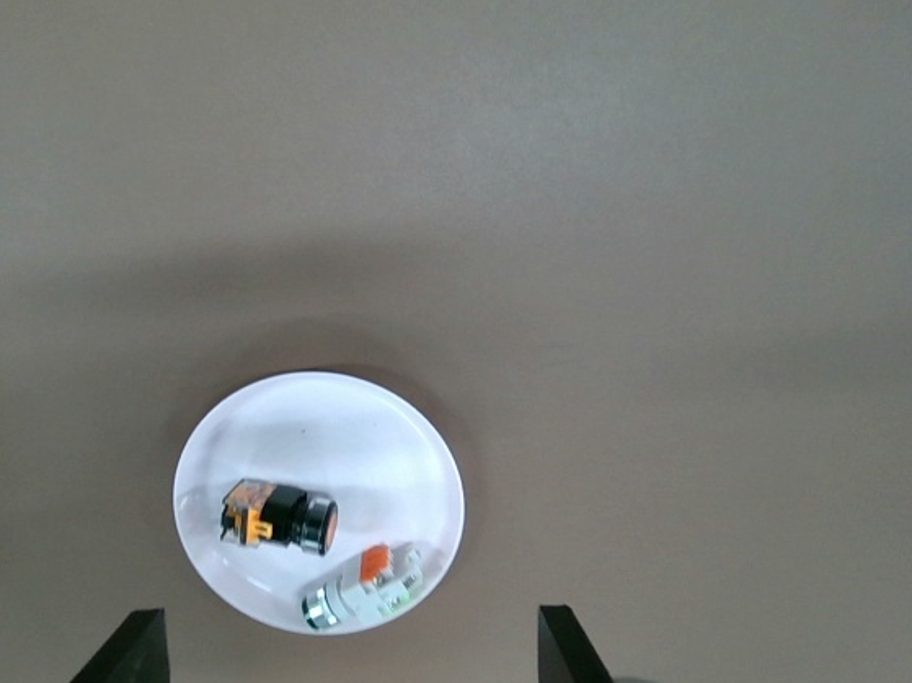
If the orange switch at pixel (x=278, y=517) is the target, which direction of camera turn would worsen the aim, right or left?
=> right
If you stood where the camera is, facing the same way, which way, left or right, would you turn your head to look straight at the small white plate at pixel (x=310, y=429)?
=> left
